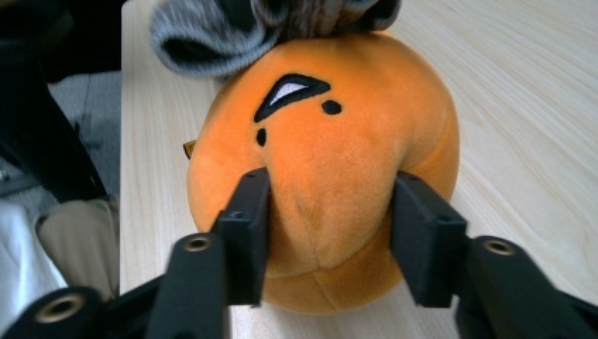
Prompt: Estimate, in the real 3D scene, the distance from point (35, 177) to point (110, 156). [mm] Number only.
Response: 815

Prompt: Which one is closer up, point (110, 156) or point (316, 65)?
Response: point (316, 65)

Prompt: nearer the camera? point (535, 21) or point (243, 78)
Response: point (243, 78)

